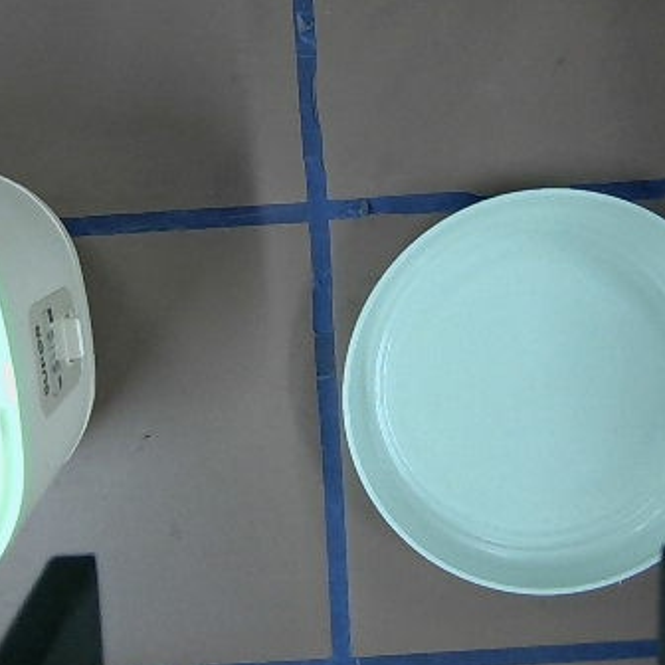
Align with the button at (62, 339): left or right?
left
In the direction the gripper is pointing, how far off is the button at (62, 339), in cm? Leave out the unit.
22.0
